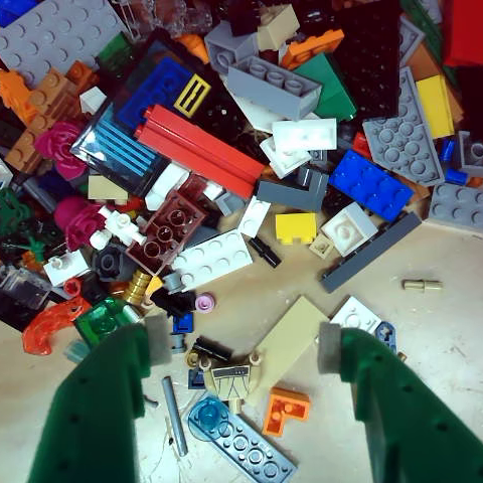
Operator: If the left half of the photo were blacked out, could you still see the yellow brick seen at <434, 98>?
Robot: Yes
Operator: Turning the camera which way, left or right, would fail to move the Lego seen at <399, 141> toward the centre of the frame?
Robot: Left
